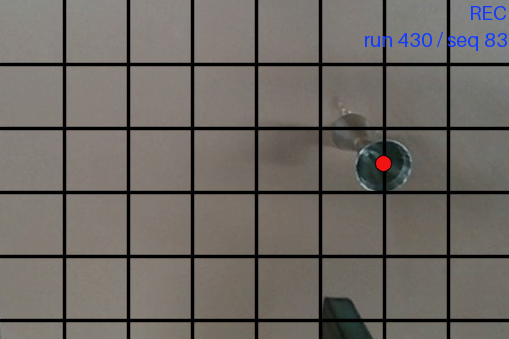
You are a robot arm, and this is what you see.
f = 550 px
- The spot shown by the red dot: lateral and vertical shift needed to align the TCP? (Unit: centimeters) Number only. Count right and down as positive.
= 17.1, 0.0
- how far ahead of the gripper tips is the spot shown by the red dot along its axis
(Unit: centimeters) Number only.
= 30.6
